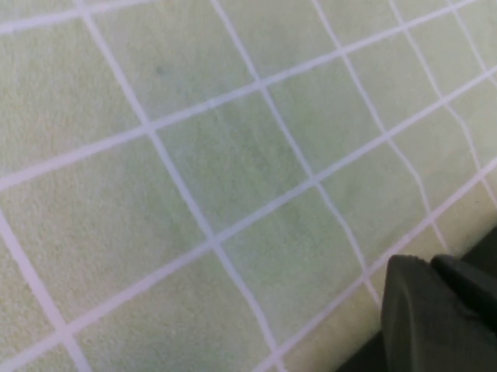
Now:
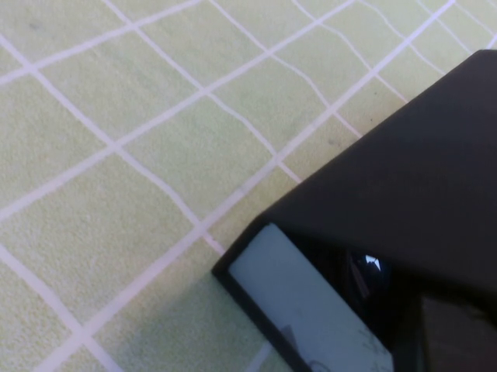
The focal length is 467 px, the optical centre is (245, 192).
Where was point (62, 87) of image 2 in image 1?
[176, 158]
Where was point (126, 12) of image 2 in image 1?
[257, 62]
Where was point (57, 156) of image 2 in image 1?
[156, 248]
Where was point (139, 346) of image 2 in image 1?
out of view
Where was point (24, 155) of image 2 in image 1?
[124, 242]
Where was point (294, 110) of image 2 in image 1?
[395, 215]
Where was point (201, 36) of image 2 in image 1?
[325, 104]
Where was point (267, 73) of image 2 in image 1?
[379, 163]
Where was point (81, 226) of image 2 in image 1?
[164, 342]
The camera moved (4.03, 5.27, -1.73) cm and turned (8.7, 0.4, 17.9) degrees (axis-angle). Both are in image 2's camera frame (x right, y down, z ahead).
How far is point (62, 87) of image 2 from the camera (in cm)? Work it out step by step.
Match in image 1: (176, 158)
Lens distortion: small
With the camera's turn undone = (176, 158) rotated by (-8.7, -0.4, -17.9) degrees = (176, 251)
Parallax in y = 251 - 87 = 164 px
Pixels from centre = 251 - 192 = 59 px
Depth = (focal length · move down - pixels from centre · move ahead) / parallax = (467 · 5.27 - 59 · (-1.73)) / 164 = (2461.09 - (-102.07)) / 164 = 2563.16 / 164 = 15.6 cm
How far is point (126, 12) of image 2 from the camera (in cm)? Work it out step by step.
Match in image 1: (257, 62)
Lens distortion: small
With the camera's turn undone = (257, 62) rotated by (-8.7, -0.4, -17.9) degrees = (225, 138)
Parallax in y = 138 - 12 = 126 px
Pixels from centre = 138 - 192 = -54 px
Depth = (focal length · move down - pixels from centre · move ahead) / parallax = (467 · 5.27 - (-54) · (-1.73)) / 126 = (2461.09 - 93.42) / 126 = 2367.67 / 126 = 18.8 cm
